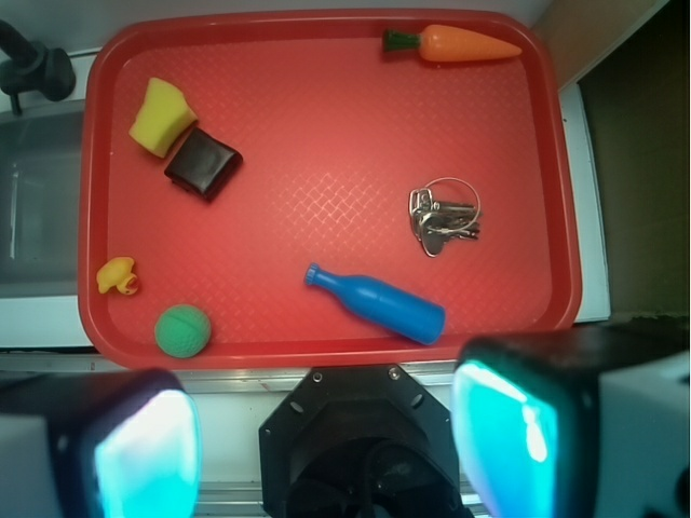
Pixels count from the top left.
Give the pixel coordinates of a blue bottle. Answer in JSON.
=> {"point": [379, 304]}
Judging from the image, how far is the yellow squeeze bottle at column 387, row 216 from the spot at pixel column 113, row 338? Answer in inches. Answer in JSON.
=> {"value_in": null}
